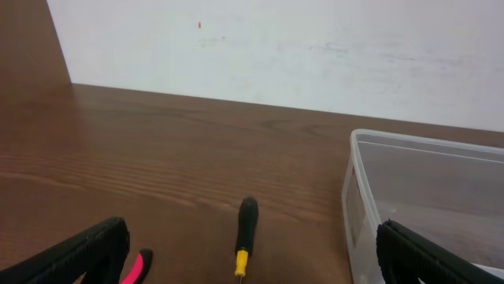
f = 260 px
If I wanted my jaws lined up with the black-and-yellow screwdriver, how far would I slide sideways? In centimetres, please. 0.6 to the left
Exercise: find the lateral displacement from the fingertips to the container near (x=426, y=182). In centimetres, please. 22.3 to the right
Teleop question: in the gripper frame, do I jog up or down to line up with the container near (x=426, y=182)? down
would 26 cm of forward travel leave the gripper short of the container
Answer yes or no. No.
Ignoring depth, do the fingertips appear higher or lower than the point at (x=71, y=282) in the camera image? Higher.
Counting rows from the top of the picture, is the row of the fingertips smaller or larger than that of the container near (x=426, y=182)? Larger.
